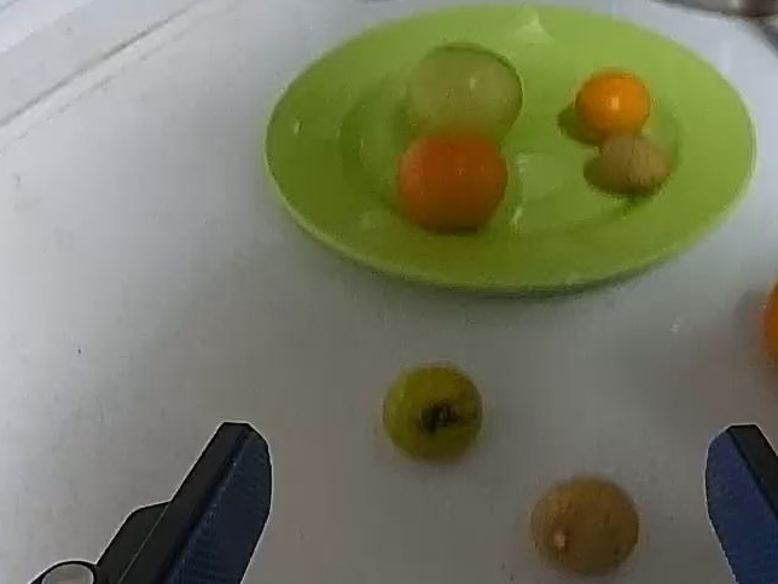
estimated 3D distance, the small brownish round fruit at [580, 520] to the lime-green plate at [338, 127]: 0.22 metres
camera depth of the yellow-green fruit at [433, 411]: 0.21 metres
the small brownish round fruit at [580, 520] distance from lens: 0.18 metres
the yellow-green fruit at [433, 411] width, estimated: 0.03 metres
